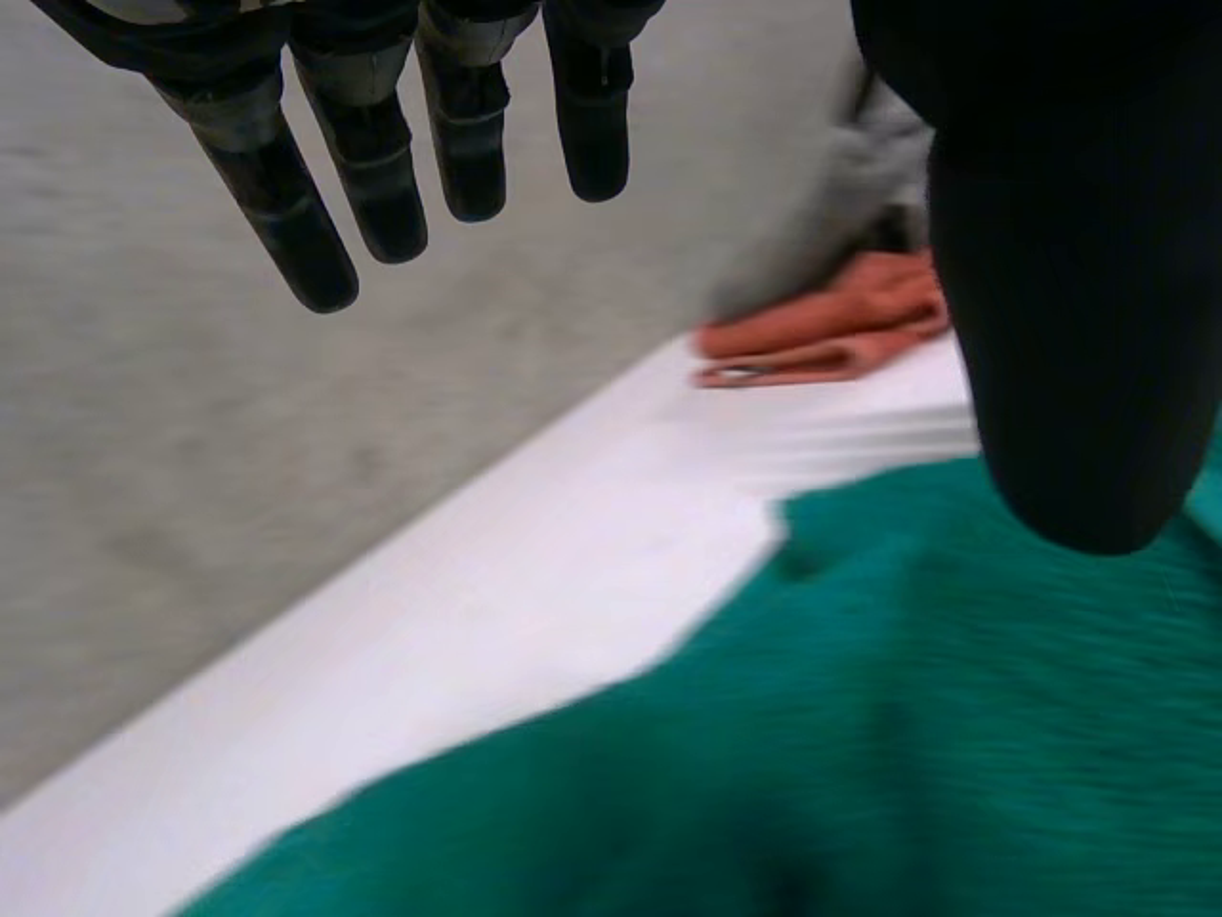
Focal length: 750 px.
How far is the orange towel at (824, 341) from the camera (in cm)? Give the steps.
Actual size: about 6.6 cm
Opposite edges: (803, 296), (842, 379)
Apparent size = sqrt((842 - 803)^2 + (379 - 296)^2) = 92 px
Distance = focal length * actual size / apparent size = 750 * 6.6 / 92 = 53.8 cm
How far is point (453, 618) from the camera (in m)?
0.449
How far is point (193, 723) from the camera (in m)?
0.485
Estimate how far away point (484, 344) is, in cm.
75.2
